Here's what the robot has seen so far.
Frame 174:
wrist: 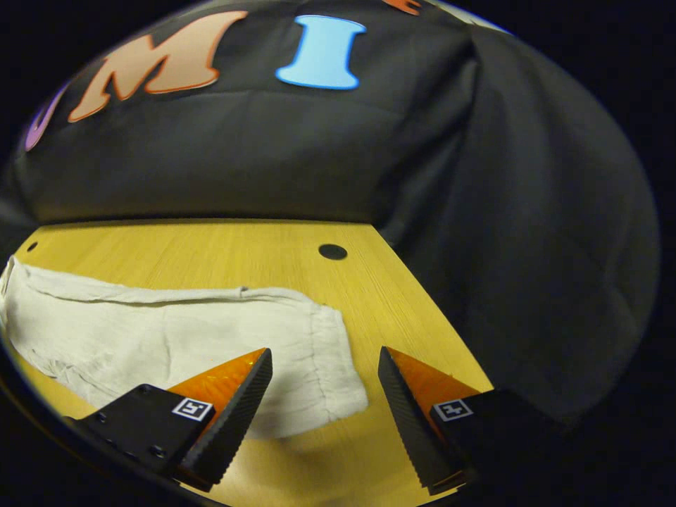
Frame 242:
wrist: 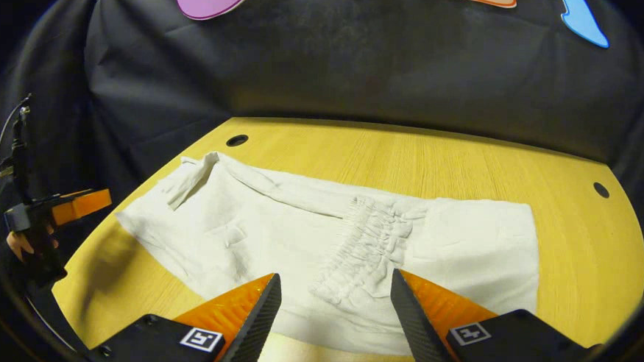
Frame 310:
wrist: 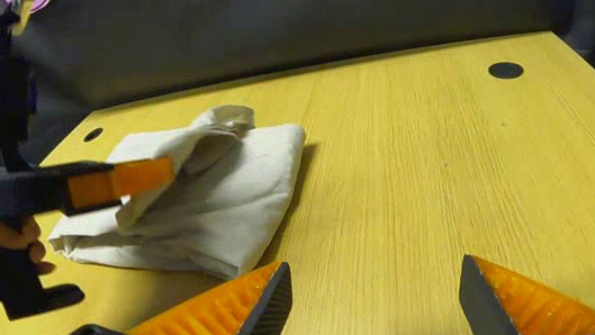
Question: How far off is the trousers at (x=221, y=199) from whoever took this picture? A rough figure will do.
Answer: That's 15 in.

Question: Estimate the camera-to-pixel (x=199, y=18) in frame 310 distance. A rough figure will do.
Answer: Looks like 24 in.

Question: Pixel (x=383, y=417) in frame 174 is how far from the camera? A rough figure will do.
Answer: 6 in from the camera.

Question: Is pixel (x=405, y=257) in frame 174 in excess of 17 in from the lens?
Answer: Yes

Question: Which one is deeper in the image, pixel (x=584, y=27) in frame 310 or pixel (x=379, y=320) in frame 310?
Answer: Pixel (x=584, y=27) in frame 310 is further away.

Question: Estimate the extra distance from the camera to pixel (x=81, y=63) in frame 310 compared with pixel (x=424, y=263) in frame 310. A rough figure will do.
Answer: Approximately 16 in.

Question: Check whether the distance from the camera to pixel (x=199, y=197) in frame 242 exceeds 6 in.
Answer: Yes

